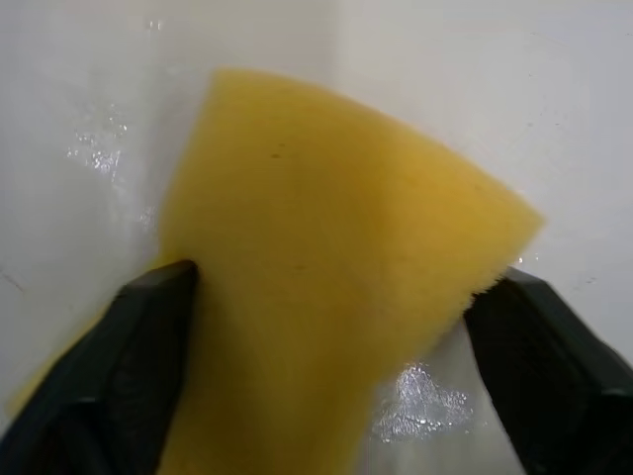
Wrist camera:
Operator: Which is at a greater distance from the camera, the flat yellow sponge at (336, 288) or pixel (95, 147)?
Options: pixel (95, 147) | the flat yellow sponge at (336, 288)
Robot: pixel (95, 147)
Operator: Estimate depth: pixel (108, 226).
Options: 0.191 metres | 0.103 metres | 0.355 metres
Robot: 0.103 metres
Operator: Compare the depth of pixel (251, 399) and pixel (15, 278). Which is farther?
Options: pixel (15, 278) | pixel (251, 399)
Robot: pixel (15, 278)
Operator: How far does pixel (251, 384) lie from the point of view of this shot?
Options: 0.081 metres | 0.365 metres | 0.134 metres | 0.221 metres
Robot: 0.081 metres
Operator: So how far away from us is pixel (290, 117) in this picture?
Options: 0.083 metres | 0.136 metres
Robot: 0.083 metres
